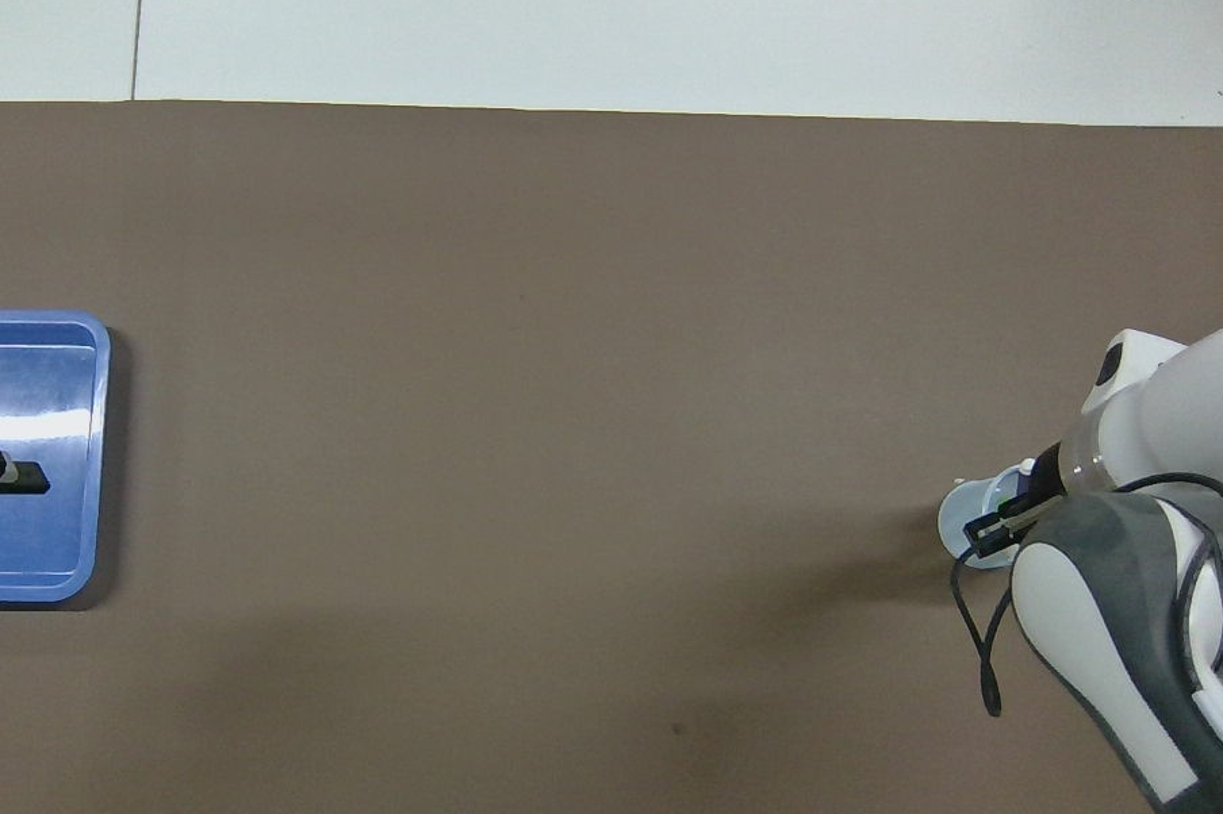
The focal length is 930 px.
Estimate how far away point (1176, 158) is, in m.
0.933
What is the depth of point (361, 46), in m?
0.942
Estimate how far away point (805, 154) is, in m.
0.934
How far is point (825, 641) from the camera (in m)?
0.861
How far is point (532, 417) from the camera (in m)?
0.890
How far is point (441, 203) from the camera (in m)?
0.925
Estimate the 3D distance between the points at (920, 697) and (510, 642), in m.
0.382
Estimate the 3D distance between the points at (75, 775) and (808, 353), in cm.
78.1
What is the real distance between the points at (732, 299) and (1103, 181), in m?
0.395
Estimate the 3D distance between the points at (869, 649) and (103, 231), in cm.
83.1
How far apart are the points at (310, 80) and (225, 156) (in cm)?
11.5
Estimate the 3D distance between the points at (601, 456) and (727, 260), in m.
0.237
